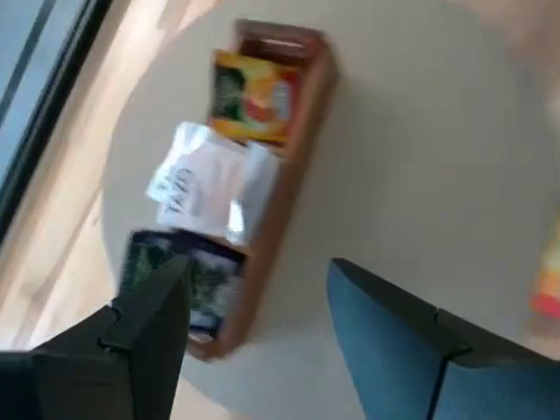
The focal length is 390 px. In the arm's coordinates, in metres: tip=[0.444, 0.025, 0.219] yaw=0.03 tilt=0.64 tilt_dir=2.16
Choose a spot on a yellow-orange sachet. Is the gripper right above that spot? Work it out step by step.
Yellow-orange sachet: pixel (253, 97)
Going straight down, the gripper lands at: (344, 280)
Error right in the picture ≈ -0.051 m
Error up in the picture ≈ 0.132 m
Picture right, in the arm's axes = (cos(yaw), sin(yaw)) = (cos(0.03), sin(0.03)) = (1.000, 0.030)
Picture up, in the arm's axes = (-sin(yaw), cos(yaw)) = (-0.030, 1.000)
Move = error right · picture right + error up · picture up = -0.051 · (1.000, 0.030) + 0.132 · (-0.030, 1.000) = (-0.055, 0.130) m
Goal = tip + move = (0.444, 0.025) + (-0.055, 0.130) = (0.389, 0.155) m
Length of the move = √((-0.055)² + 0.130²) = 0.141 m
Lined up (within 0.02 m)? 0.141 ≥ 0.02, so no
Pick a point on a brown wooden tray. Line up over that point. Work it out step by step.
Brown wooden tray: pixel (306, 64)
Going straight down, the gripper lands at: (344, 280)
Error right in the picture ≈ -0.012 m
Error up in the picture ≈ 0.154 m
Picture right, in the arm's axes = (cos(yaw), sin(yaw)) = (cos(0.03), sin(0.03)) = (1.000, 0.030)
Picture up, in the arm's axes = (-sin(yaw), cos(yaw)) = (-0.030, 1.000)
Move = error right · picture right + error up · picture up = -0.012 · (1.000, 0.030) + 0.154 · (-0.030, 1.000) = (-0.017, 0.154) m
Goal = tip + move = (0.444, 0.025) + (-0.017, 0.154) = (0.427, 0.179) m
Length of the move = √((-0.017)² + 0.154²) = 0.155 m
Lined up already (within 0.02 m)? 0.155 ≥ 0.02, so no
